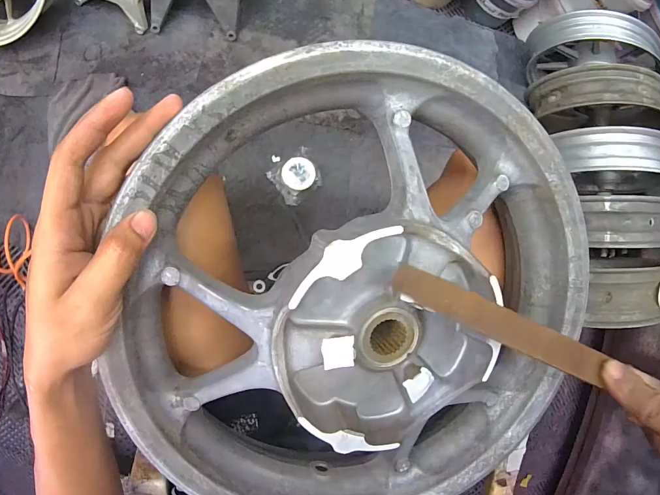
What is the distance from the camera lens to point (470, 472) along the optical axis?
28.5 centimetres

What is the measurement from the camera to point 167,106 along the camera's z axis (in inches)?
7.45

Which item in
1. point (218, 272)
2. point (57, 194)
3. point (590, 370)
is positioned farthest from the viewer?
point (218, 272)

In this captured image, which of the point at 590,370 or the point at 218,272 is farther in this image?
the point at 218,272

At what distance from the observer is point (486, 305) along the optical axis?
0.704ft

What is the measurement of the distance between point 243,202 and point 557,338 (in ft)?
2.186

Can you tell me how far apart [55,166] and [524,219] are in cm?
32.3

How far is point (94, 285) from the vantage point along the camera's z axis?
170 millimetres

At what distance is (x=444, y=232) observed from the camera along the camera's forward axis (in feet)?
0.775

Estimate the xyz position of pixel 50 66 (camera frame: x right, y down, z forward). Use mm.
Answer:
(-608, -384, 651)

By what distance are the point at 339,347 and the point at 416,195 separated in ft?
0.332

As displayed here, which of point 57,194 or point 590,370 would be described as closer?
point 57,194

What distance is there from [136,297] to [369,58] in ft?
0.656

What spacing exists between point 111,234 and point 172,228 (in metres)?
0.062

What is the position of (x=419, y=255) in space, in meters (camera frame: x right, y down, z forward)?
(0.054, 0.005, 0.237)

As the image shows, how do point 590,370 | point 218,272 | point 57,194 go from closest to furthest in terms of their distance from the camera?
point 57,194
point 590,370
point 218,272

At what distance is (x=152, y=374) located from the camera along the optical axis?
0.240m

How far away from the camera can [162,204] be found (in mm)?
223

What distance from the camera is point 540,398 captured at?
0.943ft

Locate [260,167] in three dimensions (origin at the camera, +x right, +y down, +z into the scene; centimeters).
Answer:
(-13.6, -15.6, 76.6)

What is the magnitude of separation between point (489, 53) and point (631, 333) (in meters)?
0.787

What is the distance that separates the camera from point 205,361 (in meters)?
0.315
